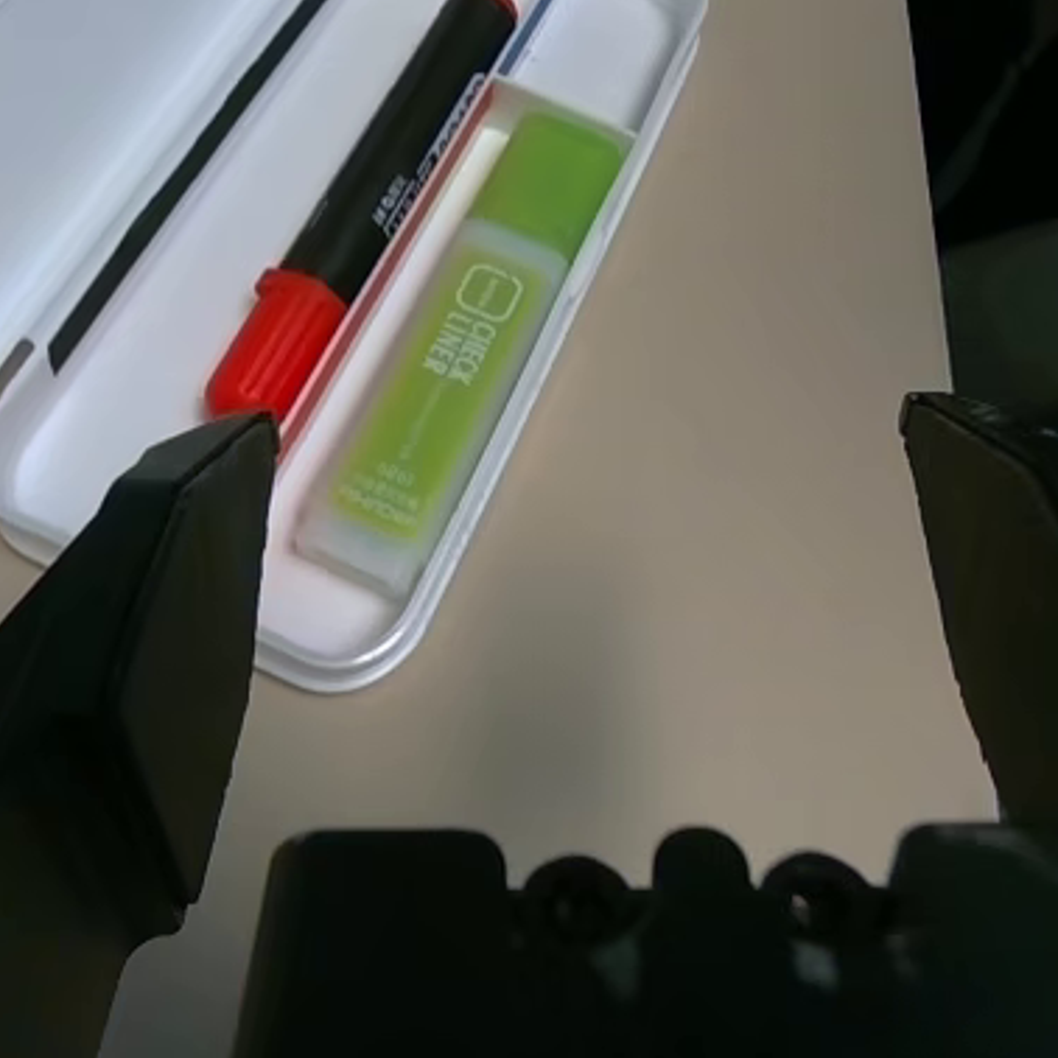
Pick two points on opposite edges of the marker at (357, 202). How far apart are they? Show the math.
Real span ≈ 1.6 cm
Edge pixels: (332, 187), (399, 228)
Span in the image = √((399 − 332)² + (228 − 187)²) = 79 px
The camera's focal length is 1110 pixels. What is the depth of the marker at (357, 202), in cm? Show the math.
Depth = focal length × real span / span in the image = 1110 × 1.6 / 79 = 22.5 cm
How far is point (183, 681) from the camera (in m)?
0.09
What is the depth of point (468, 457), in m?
0.22
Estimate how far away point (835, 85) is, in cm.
29.4
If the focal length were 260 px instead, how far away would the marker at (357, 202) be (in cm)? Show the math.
Depth = focal length × real span / span in the image = 260 × 1.6 / 79 = 5.3 cm
